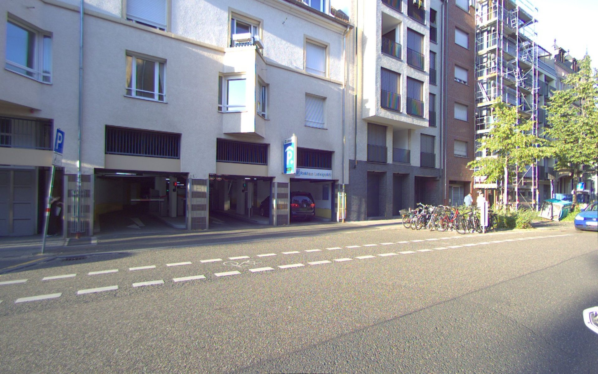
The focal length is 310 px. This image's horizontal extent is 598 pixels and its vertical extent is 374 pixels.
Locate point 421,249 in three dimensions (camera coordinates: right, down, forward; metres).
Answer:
(3.32, 1.59, 8.45)

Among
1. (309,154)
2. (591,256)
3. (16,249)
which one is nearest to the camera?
(591,256)

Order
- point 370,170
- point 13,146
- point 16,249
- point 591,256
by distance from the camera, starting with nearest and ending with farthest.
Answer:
point 591,256
point 16,249
point 13,146
point 370,170

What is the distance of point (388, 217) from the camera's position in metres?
18.8

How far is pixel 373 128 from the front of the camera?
18694 millimetres

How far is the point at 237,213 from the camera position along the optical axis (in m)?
17.7

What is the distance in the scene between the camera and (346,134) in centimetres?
1732

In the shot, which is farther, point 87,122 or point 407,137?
point 407,137

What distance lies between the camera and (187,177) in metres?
12.4

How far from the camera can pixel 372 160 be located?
1862cm

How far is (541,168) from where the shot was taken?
33.4 meters

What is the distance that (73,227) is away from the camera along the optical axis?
10.3 meters

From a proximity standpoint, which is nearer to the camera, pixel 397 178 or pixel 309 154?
pixel 309 154

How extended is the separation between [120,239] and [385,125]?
15.5 metres

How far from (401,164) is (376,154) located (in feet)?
7.65

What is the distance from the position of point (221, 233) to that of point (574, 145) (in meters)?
25.5

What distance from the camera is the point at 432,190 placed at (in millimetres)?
22635

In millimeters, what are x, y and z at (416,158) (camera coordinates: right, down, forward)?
(7887, -1991, 20911)

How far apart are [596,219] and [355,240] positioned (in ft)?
39.1

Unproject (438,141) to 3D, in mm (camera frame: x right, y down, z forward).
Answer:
(9980, -3349, 22256)

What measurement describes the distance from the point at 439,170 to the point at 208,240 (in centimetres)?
1837

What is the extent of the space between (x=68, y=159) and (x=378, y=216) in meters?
15.4
